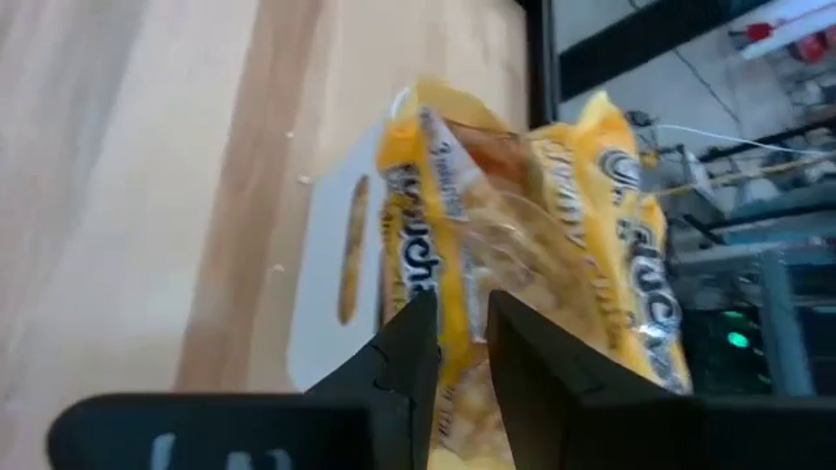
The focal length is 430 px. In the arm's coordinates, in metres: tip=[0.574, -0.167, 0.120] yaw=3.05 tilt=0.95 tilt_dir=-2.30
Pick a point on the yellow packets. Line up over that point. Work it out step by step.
Yellow packets: pixel (431, 261)
Where the gripper would land: (289, 343)
Gap right in the image ~ 0.016 m
Gap up in the image ~ 0.024 m
Image right, in the arm's axes = (cos(yaw), sin(yaw)) = (cos(3.05), sin(3.05)) = (-0.996, 0.091)
Image up, in the arm's axes = (-sin(yaw), cos(yaw)) = (-0.091, -0.996)
Move = gap right * image right + gap up * image up = 0.016 * (-0.996, 0.091) + 0.024 * (-0.091, -0.996) = (-0.018, -0.022) m
New position = tip + move = (0.574, -0.167) + (-0.018, -0.022) = (0.556, -0.189) m
Length of the move = sqrt((-0.018)**2 + (-0.022)**2) = 0.028 m
Lined up to begin with (within 0.02 m)? 0.028 >= 0.02, so no
